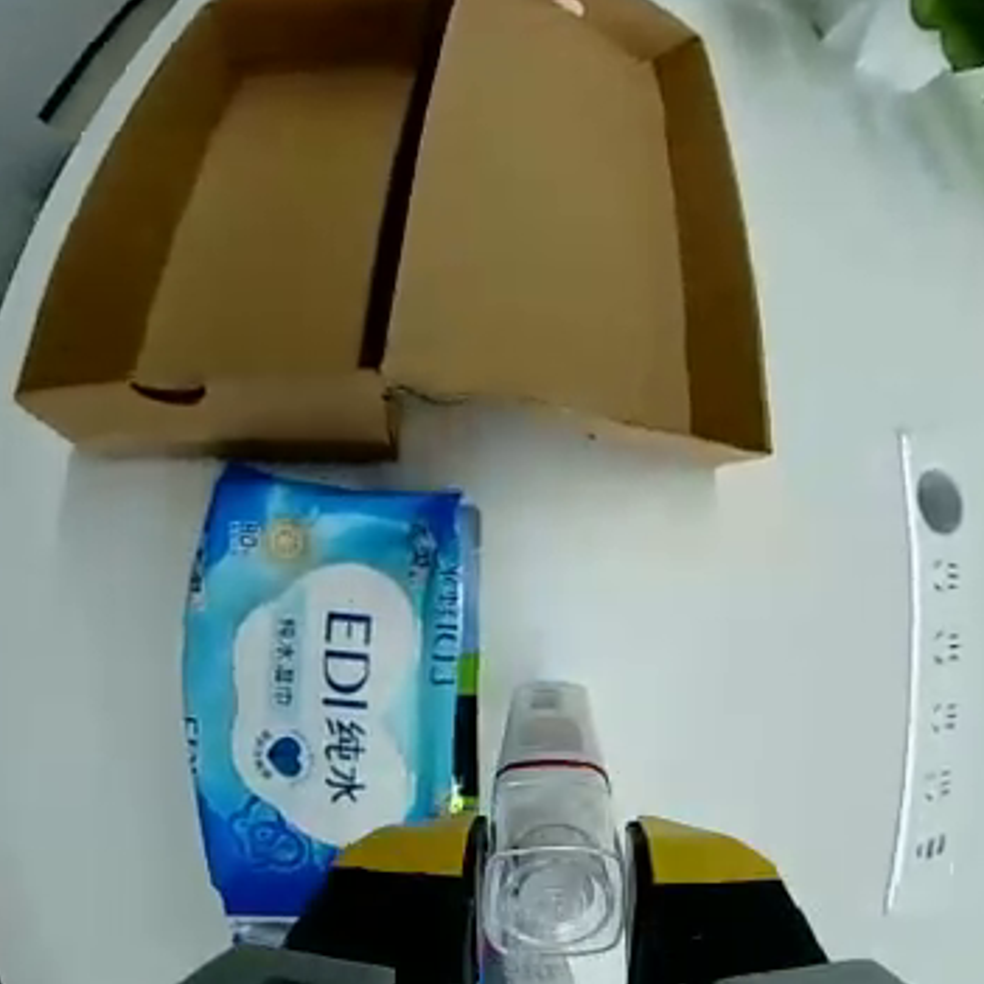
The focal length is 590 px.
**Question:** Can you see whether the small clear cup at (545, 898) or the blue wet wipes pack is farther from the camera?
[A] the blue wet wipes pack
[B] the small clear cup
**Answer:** [A] the blue wet wipes pack

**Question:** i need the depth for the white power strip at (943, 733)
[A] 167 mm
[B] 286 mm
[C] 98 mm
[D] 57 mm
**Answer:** [B] 286 mm

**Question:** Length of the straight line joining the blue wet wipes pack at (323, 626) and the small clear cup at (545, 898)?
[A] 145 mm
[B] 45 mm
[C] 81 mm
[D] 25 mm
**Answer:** [A] 145 mm

